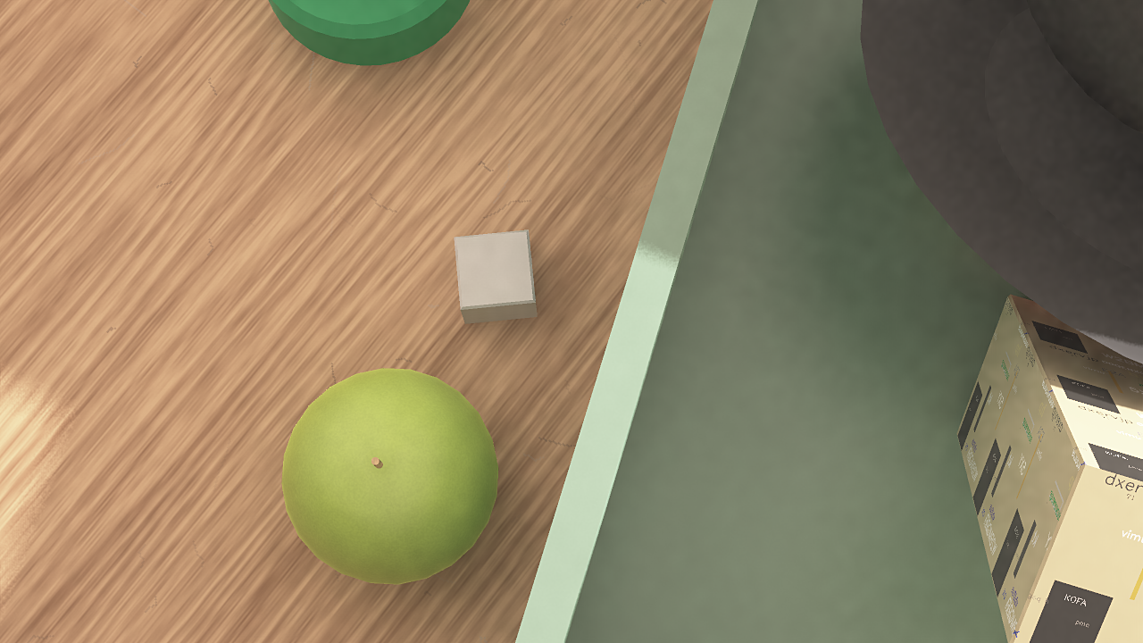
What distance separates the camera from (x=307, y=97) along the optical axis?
60.5cm

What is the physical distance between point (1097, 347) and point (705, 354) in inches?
5.43

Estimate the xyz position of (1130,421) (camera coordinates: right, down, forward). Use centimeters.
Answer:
(15.9, 2.9, 45.0)

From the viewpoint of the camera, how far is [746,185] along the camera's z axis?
0.594m

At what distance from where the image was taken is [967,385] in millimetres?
579

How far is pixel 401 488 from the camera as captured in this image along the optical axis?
1.667 ft

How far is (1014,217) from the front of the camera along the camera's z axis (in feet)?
1.589

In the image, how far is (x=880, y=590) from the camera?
56.4cm

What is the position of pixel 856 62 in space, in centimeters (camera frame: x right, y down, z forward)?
(10.9, -9.9, 60.4)

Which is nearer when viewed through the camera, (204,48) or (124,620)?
(124,620)

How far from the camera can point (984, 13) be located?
1.769 feet

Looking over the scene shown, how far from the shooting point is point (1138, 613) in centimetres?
41.3

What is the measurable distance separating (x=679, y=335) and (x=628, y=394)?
0.413ft

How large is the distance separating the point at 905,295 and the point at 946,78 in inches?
3.93

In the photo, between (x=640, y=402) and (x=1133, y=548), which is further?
(x=640, y=402)

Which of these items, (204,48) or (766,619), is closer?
(766,619)

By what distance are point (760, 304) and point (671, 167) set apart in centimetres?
12.5
